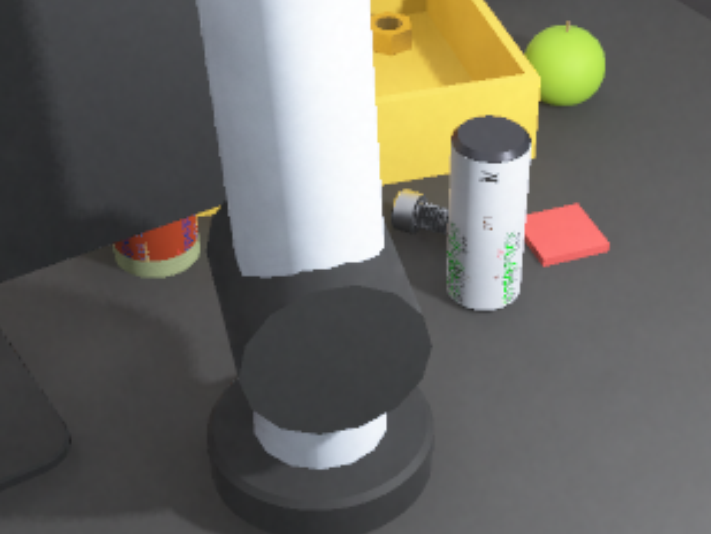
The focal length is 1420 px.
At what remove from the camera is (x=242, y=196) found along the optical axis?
0.727 m

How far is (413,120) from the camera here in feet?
3.583

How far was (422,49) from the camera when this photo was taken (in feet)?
4.196

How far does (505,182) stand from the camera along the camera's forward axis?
926 millimetres

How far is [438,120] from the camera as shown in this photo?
1.099m

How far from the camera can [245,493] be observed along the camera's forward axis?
0.827 meters

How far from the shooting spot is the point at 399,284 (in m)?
0.757

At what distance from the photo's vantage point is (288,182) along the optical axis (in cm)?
70.6

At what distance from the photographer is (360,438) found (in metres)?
0.831
